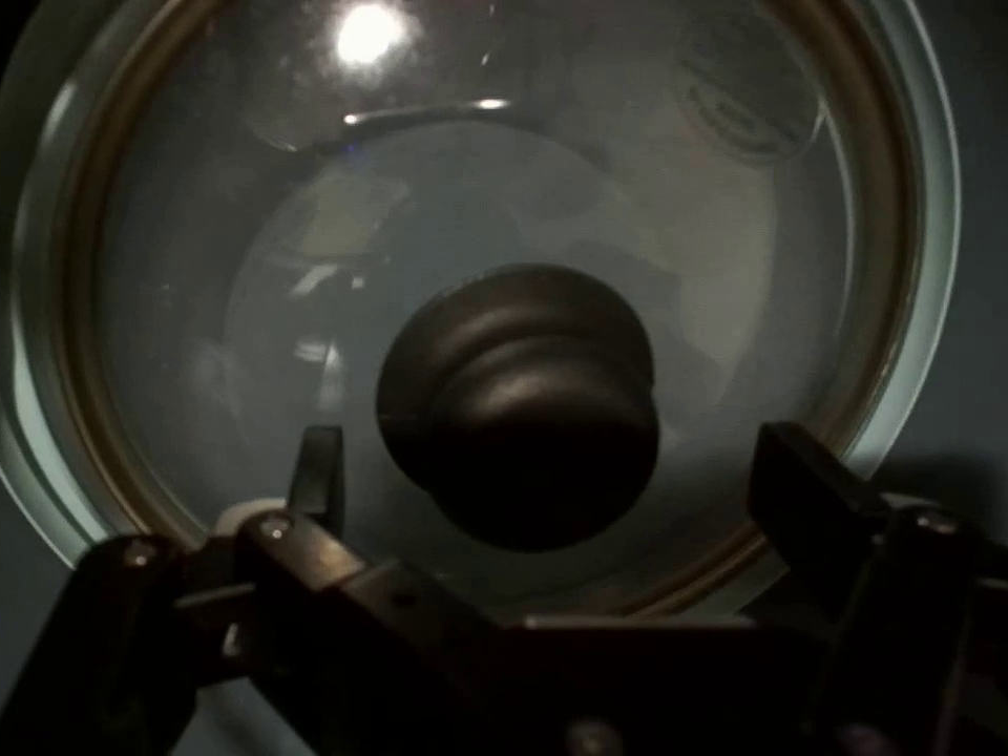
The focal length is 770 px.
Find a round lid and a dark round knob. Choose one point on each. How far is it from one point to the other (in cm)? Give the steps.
Round lid: at (350, 153), depth ≈ 16.7 cm
Dark round knob: at (513, 392), depth ≈ 14.8 cm
Offset in the image plane ≈ 6.1 cm
Depth offset = 16.7 - 14.8 = 1.9 cm
Total distance = √(offset in the image plane² + depth offset²) = √(6.1² + 1.9²) = 6.4 cm
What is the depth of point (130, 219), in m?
0.159
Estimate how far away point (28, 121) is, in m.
0.144
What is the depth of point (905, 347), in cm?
18.0
